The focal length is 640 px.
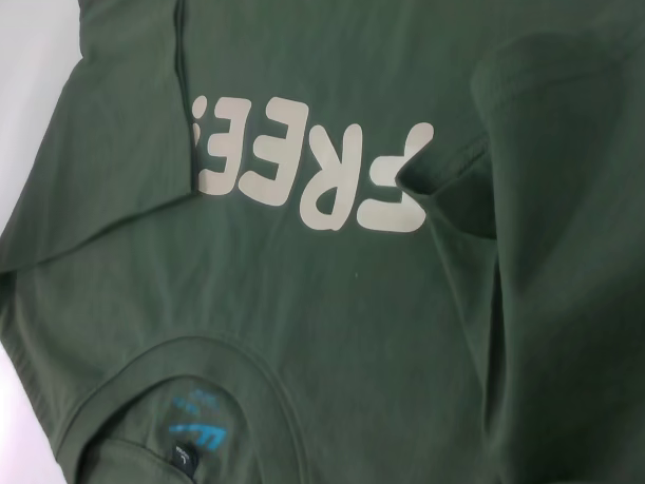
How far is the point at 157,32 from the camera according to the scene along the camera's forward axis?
431 millimetres

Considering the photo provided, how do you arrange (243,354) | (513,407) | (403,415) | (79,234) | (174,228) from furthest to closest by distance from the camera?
1. (79,234)
2. (174,228)
3. (243,354)
4. (403,415)
5. (513,407)

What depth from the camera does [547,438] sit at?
0.200 meters

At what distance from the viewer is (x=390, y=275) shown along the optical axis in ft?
0.892

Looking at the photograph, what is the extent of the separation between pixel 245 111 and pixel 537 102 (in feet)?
0.600

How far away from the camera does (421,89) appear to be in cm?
28.4

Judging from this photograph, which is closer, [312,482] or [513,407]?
[513,407]

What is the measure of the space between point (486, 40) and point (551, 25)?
0.089 feet

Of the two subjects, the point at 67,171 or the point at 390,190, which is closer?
the point at 390,190

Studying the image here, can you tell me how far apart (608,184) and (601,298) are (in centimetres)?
4.1

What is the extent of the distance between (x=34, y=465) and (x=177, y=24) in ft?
0.952

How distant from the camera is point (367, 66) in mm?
307

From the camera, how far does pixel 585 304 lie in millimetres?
194

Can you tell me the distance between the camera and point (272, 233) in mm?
321

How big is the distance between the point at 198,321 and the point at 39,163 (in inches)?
8.50

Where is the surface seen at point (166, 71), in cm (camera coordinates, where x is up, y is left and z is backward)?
(10.9, 10.0, -41.3)

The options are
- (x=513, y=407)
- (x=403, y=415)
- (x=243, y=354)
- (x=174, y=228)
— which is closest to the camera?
(x=513, y=407)

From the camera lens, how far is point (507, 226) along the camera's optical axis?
20.4 cm

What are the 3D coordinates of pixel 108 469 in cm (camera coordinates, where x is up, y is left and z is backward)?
(-12.4, 11.6, -35.0)

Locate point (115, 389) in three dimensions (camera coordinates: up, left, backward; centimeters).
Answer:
(-8.3, 11.6, -36.2)

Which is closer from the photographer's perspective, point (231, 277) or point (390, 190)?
point (390, 190)

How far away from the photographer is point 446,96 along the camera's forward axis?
27.5 cm

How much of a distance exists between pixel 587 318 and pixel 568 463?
4.8 cm
